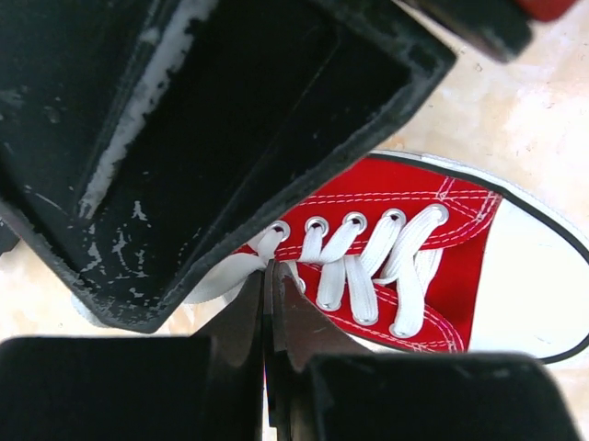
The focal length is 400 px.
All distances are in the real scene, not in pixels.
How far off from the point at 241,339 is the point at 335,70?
5.1 centimetres

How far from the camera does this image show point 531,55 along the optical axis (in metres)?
0.188

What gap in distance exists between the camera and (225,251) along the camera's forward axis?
0.228 ft

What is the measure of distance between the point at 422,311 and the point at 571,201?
93mm

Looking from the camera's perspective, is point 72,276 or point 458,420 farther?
point 72,276

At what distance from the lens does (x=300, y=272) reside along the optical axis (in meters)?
0.160

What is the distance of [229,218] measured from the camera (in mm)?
66

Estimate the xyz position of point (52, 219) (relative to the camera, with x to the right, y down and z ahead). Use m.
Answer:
(-0.039, 0.000, 0.061)

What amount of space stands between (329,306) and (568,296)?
3.44 inches

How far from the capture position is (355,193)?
0.562 feet

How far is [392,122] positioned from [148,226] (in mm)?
43

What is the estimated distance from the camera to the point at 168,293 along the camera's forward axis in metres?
0.079

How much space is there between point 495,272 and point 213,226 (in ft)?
0.419

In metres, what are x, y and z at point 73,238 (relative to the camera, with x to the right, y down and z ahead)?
(-0.037, 0.003, 0.064)

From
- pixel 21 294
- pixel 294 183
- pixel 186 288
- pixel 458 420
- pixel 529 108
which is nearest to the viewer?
pixel 458 420

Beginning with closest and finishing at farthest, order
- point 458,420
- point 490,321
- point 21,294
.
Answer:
1. point 458,420
2. point 490,321
3. point 21,294

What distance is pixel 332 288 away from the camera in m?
0.156

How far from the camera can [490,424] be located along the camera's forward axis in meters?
0.031

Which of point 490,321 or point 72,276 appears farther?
point 490,321

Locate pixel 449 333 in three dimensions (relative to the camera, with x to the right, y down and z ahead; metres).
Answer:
(0.060, 0.044, 0.158)

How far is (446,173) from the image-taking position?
172 millimetres

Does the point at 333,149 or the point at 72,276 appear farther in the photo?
the point at 72,276

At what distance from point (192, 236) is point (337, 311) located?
105 millimetres
